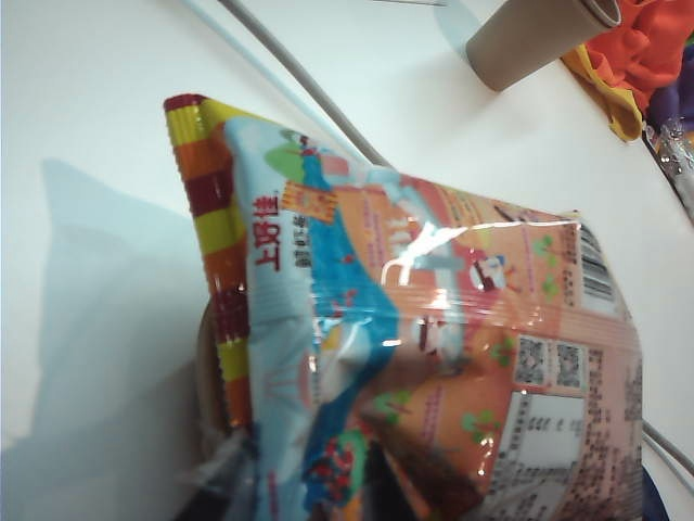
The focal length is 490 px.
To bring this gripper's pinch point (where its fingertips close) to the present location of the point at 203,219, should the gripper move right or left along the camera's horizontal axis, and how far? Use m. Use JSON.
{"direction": "left", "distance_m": 0.027}

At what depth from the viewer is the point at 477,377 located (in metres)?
0.12

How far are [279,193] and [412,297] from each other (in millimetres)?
40

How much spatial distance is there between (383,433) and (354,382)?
0.02 m

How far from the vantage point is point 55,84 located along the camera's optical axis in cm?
18.8

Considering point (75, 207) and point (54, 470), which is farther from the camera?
point (75, 207)

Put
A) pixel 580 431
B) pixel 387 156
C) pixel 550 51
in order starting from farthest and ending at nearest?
pixel 550 51, pixel 387 156, pixel 580 431

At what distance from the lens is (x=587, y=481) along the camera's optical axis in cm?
14.0

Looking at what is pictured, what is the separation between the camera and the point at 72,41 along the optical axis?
19.8 cm

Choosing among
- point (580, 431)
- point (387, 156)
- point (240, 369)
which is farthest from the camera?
point (387, 156)

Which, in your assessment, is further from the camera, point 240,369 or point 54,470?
point 54,470

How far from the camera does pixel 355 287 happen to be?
10.8cm

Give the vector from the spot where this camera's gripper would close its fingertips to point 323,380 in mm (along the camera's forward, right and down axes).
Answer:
(4, 3, -14)

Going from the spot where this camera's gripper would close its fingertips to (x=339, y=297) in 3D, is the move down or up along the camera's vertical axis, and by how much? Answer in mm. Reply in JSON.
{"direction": "up", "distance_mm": 30}

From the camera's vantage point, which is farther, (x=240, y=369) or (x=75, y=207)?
(x=75, y=207)

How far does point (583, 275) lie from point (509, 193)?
0.790 feet

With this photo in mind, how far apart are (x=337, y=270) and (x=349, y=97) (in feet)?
0.70

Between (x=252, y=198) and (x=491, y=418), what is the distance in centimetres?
7.8

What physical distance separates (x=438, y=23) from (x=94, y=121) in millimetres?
306

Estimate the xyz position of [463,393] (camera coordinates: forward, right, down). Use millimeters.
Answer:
(116, 25, 31)

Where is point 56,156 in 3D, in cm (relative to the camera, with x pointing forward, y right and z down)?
(17.8, -10.8, -3.8)

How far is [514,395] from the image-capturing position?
0.12 metres

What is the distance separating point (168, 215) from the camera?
0.20 meters

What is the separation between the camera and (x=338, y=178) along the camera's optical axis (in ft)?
0.40

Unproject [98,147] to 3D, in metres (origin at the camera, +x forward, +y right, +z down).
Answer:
(0.189, -0.099, -0.044)

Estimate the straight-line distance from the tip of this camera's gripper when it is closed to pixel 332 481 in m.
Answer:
0.007

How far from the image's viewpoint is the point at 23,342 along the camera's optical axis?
152 millimetres
